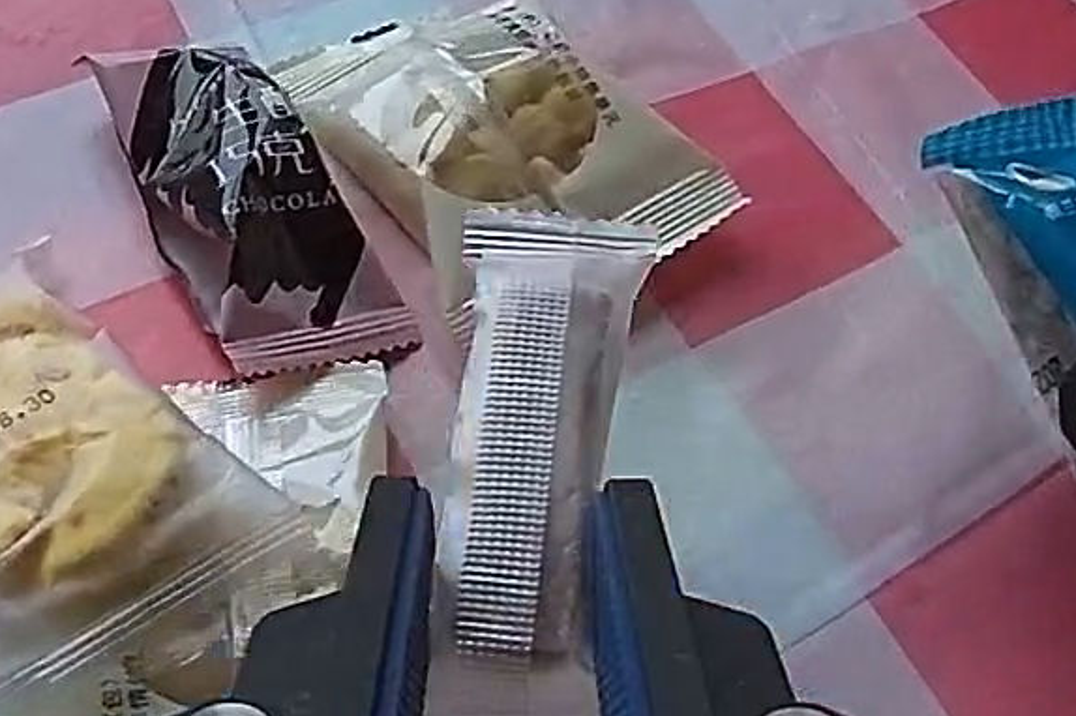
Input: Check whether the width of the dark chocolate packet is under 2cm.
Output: no
